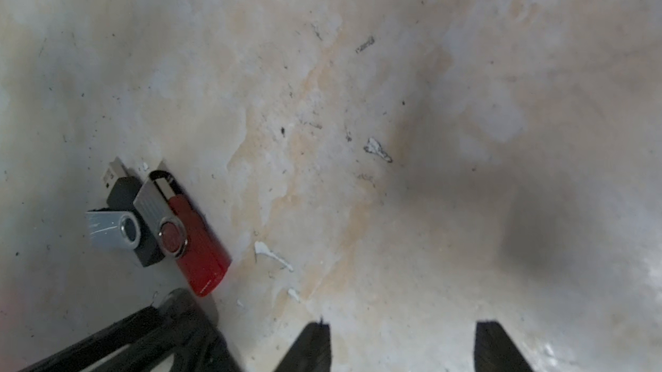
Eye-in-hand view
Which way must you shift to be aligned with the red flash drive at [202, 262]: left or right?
That's left.
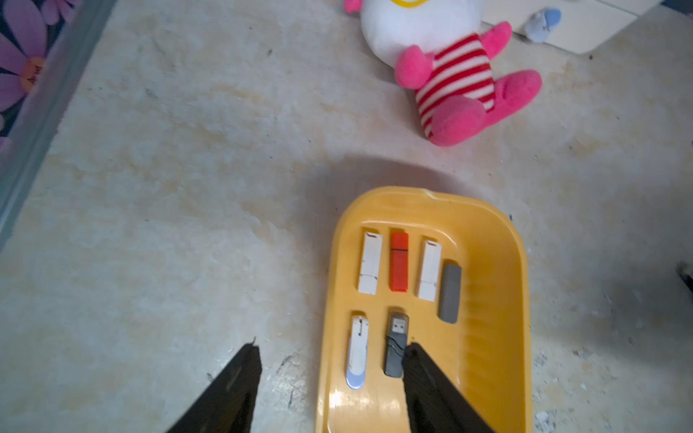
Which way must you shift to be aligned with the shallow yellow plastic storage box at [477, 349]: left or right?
That's right.
